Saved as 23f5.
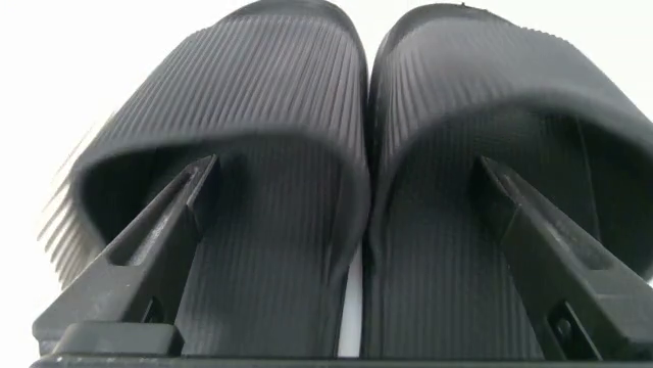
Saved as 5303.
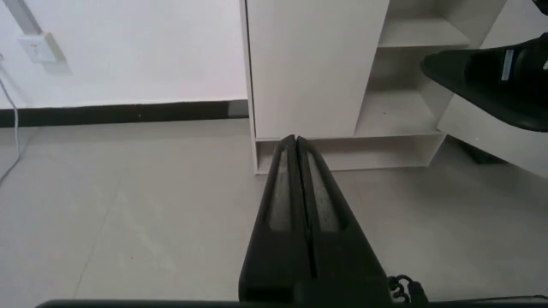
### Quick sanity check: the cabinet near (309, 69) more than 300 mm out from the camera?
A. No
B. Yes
B. Yes

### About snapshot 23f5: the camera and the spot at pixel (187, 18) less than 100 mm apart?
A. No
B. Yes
A. No

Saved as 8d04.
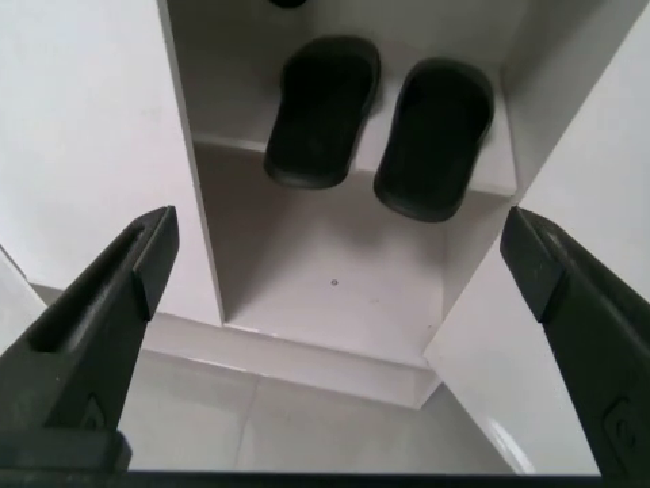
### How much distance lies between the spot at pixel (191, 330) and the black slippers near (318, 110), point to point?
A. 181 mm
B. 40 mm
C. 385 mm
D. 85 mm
C. 385 mm

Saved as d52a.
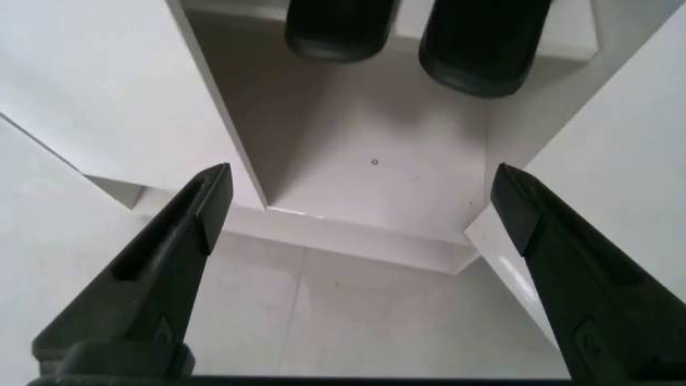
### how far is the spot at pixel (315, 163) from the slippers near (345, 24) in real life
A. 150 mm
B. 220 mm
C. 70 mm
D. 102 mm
B. 220 mm

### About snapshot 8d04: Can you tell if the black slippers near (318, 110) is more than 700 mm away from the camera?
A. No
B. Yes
A. No

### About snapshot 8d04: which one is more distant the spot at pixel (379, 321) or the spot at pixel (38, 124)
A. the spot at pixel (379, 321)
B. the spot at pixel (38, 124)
A. the spot at pixel (379, 321)

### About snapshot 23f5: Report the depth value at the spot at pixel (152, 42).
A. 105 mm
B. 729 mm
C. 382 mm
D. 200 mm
D. 200 mm

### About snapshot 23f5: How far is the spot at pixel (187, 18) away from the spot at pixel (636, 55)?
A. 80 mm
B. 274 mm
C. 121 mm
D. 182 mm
B. 274 mm

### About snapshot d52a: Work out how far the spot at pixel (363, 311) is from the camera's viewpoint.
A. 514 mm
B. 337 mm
A. 514 mm

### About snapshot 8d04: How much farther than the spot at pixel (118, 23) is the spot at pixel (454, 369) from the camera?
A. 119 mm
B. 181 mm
B. 181 mm

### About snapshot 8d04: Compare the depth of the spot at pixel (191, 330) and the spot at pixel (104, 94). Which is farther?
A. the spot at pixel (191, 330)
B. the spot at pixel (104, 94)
A. the spot at pixel (191, 330)

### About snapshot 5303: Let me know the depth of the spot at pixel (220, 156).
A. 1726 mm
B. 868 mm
B. 868 mm

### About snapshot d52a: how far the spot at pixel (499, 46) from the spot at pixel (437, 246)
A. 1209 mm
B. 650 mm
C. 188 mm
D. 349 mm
D. 349 mm

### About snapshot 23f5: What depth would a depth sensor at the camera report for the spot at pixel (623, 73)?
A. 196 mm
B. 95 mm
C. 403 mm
A. 196 mm

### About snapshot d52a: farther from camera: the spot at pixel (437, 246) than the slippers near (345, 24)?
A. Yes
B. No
A. Yes

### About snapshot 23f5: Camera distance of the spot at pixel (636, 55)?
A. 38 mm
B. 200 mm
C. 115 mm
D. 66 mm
B. 200 mm

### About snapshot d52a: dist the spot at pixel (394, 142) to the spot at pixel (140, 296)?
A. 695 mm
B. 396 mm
B. 396 mm

